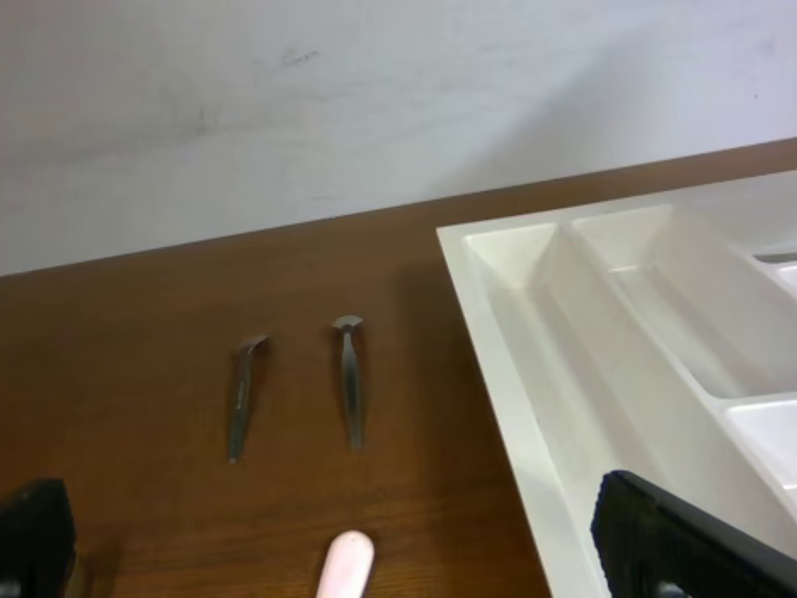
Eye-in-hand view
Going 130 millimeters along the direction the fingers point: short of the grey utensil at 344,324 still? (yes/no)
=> yes
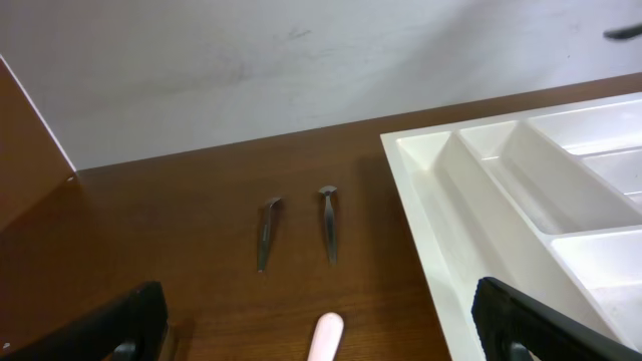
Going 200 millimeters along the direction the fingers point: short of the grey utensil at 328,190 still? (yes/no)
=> yes
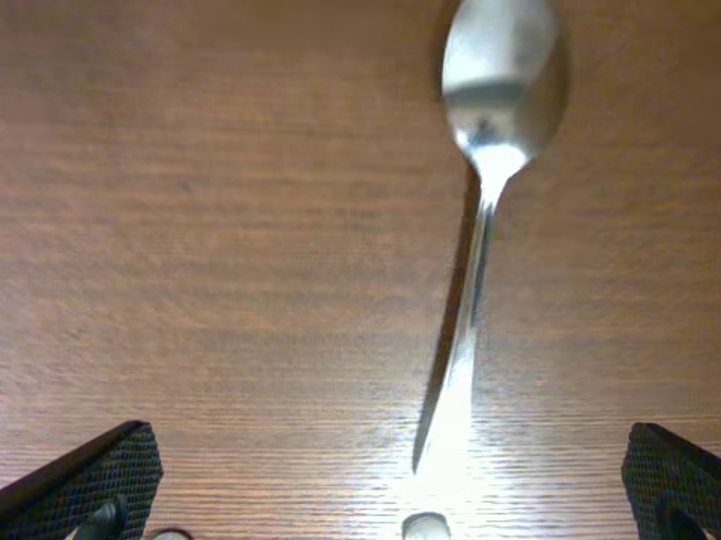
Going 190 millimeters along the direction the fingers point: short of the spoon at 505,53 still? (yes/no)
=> no
